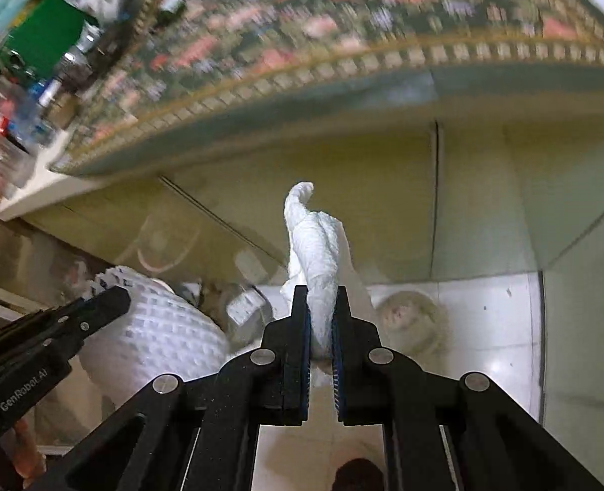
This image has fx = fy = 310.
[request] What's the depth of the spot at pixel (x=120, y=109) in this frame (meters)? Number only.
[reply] 0.33
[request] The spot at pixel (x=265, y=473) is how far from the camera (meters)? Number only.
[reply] 0.81
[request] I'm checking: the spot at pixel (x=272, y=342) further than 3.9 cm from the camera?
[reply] yes
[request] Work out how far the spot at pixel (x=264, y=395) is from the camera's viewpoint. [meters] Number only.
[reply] 0.07
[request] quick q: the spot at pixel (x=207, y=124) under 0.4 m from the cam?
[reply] yes
